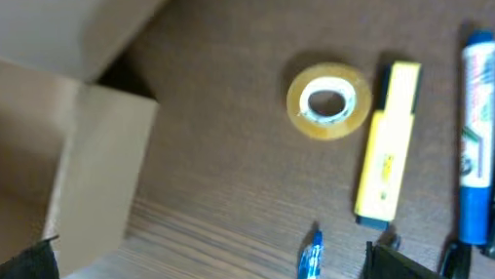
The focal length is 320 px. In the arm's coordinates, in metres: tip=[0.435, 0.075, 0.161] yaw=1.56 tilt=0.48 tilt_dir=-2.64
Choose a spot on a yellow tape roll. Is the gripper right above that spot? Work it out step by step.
Yellow tape roll: pixel (328, 101)
Going straight down, the gripper lands at: (264, 184)
Error right in the image ≈ 0.048 m
Error up in the image ≈ 0.066 m
Image right, in the arm's axes = (cos(yaw), sin(yaw)) = (cos(1.56), sin(1.56)) = (0.011, 1.000)
Image up, in the arm's axes = (-sin(yaw), cos(yaw)) = (-1.000, 0.011)
Move = error right × image right + error up × image up = 0.048 × (0.011, 1.000) + 0.066 × (-1.000, 0.011) = (-0.065, 0.049) m
Target = tip + move = (0.435, 0.075) + (-0.065, 0.049) = (0.370, 0.124) m
Length of the move = √((-0.065)² + 0.049²) = 0.081 m
Lined up (within 0.02 m)? 0.081 ≥ 0.02, so no
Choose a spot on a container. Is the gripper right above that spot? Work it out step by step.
Container: pixel (31, 155)
Going straight down, the gripper lands at: (264, 184)
Error right in the image ≈ -0.231 m
Error up in the image ≈ 0.018 m
Image right, in the arm's axes = (cos(yaw), sin(yaw)) = (cos(1.56), sin(1.56)) = (0.011, 1.000)
Image up, in the arm's axes = (-sin(yaw), cos(yaw)) = (-1.000, 0.011)
Move = error right × image right + error up × image up = -0.231 × (0.011, 1.000) + 0.018 × (-1.000, 0.011) = (-0.021, -0.231) m
Target = tip + move = (0.435, 0.075) + (-0.021, -0.231) = (0.414, -0.156) m
Length of the move = √((-0.021)² + (-0.231)²) = 0.232 m
Lined up (within 0.02 m)? 0.232 ≥ 0.02, so no
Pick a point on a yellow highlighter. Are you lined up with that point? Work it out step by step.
Yellow highlighter: pixel (386, 157)
Going straight down, the gripper lands at: (264, 184)
Error right in the image ≈ 0.086 m
Error up in the image ≈ 0.024 m
Image right, in the arm's axes = (cos(yaw), sin(yaw)) = (cos(1.56), sin(1.56)) = (0.011, 1.000)
Image up, in the arm's axes = (-sin(yaw), cos(yaw)) = (-1.000, 0.011)
Move = error right × image right + error up × image up = 0.086 × (0.011, 1.000) + 0.024 × (-1.000, 0.011) = (-0.023, 0.086) m
Target = tip + move = (0.435, 0.075) + (-0.023, 0.086) = (0.412, 0.161) m
Length of the move = √((-0.023)² + 0.086²) = 0.089 m
Lined up (within 0.02 m)? 0.089 ≥ 0.02, so no
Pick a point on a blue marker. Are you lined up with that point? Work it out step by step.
Blue marker: pixel (477, 137)
Going straight down, the gripper lands at: (264, 184)
Error right in the image ≈ 0.140 m
Error up in the image ≈ 0.039 m
Image right, in the arm's axes = (cos(yaw), sin(yaw)) = (cos(1.56), sin(1.56)) = (0.011, 1.000)
Image up, in the arm's axes = (-sin(yaw), cos(yaw)) = (-1.000, 0.011)
Move = error right × image right + error up × image up = 0.140 × (0.011, 1.000) + 0.039 × (-1.000, 0.011) = (-0.037, 0.140) m
Target = tip + move = (0.435, 0.075) + (-0.037, 0.140) = (0.398, 0.215) m
Length of the move = √((-0.037)² + 0.140²) = 0.145 m
Lined up (within 0.02 m)? 0.145 ≥ 0.02, so no
